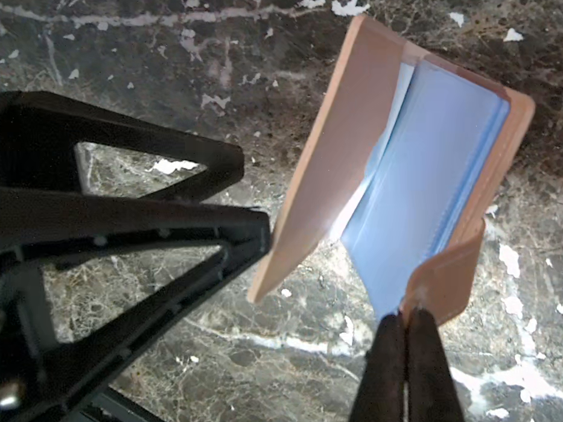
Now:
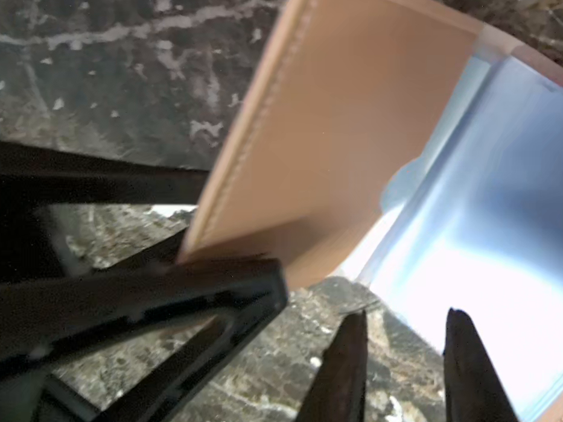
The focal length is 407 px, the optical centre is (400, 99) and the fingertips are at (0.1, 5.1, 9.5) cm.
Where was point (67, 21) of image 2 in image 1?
[97, 5]
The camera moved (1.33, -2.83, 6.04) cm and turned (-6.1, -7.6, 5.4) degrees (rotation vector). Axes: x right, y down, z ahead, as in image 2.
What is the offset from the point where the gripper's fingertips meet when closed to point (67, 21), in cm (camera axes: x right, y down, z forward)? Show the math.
Same point in image 1: (97, 5)
Lens distortion: small
Corrected for the turn = (97, 5) rotated by (6.1, 7.6, -5.4) degrees = (159, -7)
Disparity in x = 159 - 67 = 92 px
Pixels from centre = 159 - 400 = -241 px
Depth = (focal length * move right - pixels from centre * move ahead) / disparity = (407 * 1.33 - (-241) * 6.04) / 92 = (541.31 - (-1455.64)) / 92 = 1996.95 / 92 = 21.7 cm
Right of the camera ~ -17.8 cm
Down from the camera ~ -3.9 cm
Offset = (right, down, depth) - fingertips = (-17.8, -3.9, 21.7) - (0.1, 5.1, 9.5) = (-17.9, -9.0, 12.2) cm
Between the fingers? no
